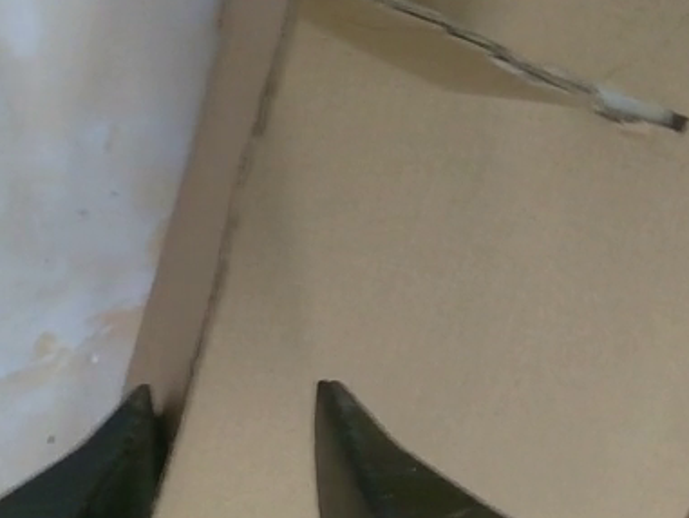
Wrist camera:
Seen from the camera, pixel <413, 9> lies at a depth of 178 millimetres.
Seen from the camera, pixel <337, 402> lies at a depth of 131 millimetres.
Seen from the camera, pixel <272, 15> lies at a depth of 161 millimetres.
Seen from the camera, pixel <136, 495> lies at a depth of 94 millimetres.
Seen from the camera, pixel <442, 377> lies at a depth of 216 millimetres.
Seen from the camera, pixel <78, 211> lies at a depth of 174 millimetres.
